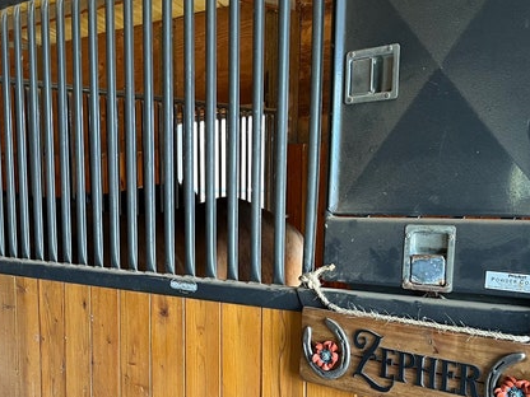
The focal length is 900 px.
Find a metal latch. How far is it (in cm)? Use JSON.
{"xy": [428, 258], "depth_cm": 208.5}
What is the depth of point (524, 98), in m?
1.936
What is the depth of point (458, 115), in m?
2.020
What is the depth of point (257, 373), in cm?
250.6
